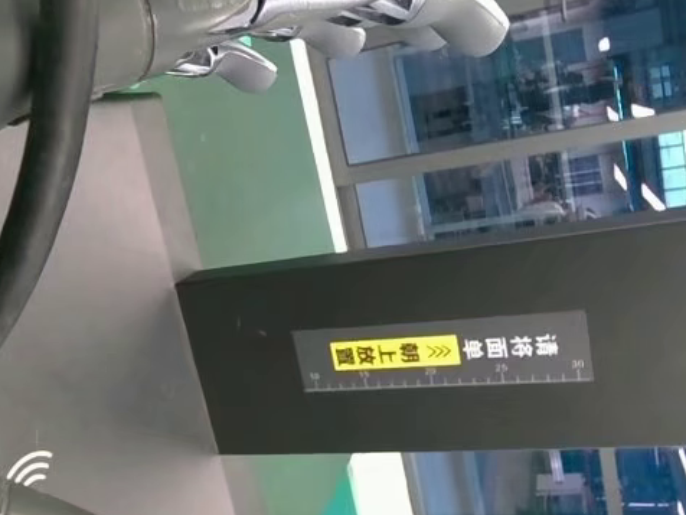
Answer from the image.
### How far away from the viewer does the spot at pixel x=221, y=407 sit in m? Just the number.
0.519

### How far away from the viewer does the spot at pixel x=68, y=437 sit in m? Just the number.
0.393

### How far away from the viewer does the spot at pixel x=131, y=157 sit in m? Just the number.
0.476

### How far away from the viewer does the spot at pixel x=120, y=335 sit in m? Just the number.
0.442

